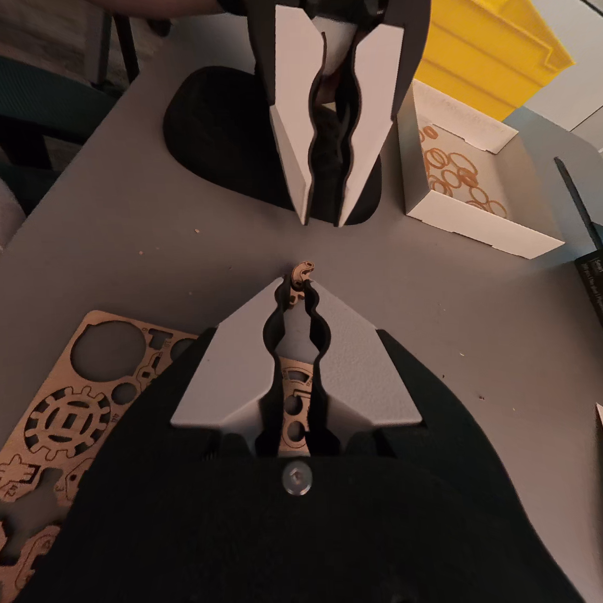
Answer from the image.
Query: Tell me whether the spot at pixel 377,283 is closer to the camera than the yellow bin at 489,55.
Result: yes
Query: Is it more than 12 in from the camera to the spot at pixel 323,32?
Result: no
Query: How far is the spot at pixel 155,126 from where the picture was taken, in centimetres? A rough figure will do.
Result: 20 cm
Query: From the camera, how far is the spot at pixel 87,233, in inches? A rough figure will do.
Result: 6 in
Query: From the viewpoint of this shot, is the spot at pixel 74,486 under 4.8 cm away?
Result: no
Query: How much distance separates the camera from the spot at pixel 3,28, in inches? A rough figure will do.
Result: 41 in
